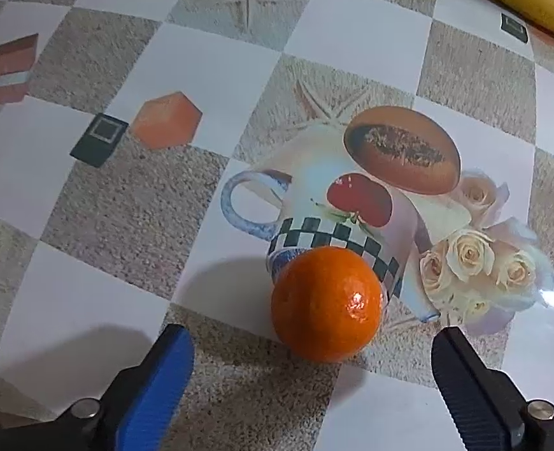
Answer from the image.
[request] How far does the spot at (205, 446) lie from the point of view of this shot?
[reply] 12.3 centimeters
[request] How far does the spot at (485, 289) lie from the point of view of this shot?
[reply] 14.2 centimeters
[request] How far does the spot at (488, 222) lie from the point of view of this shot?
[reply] 15.0 centimeters
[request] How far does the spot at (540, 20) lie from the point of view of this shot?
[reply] 18.6 centimeters
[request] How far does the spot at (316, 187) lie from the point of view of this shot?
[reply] 15.4 centimeters
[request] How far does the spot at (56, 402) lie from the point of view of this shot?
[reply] 12.5 centimeters
